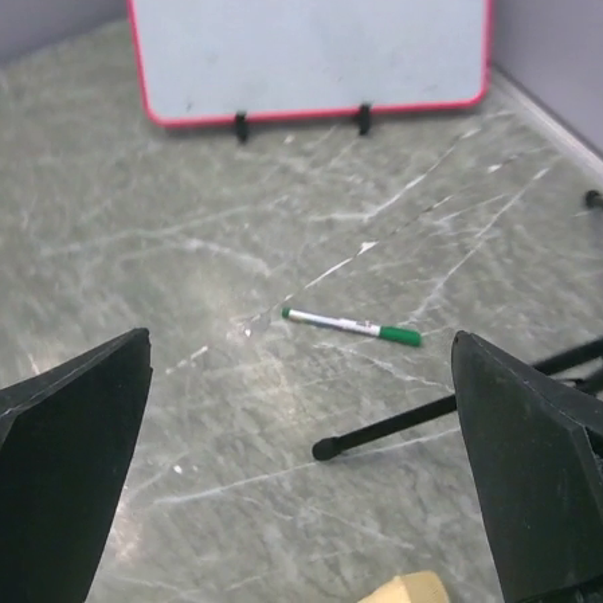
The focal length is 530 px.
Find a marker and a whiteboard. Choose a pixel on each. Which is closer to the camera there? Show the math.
Marker: at (391, 333), depth ~ 52.9 cm
Whiteboard: at (259, 38), depth ~ 61.0 cm
Compare the depths: 52.9 < 61.0
Answer: marker
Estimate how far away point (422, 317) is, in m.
0.545
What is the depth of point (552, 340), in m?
0.538
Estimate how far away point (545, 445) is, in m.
0.090
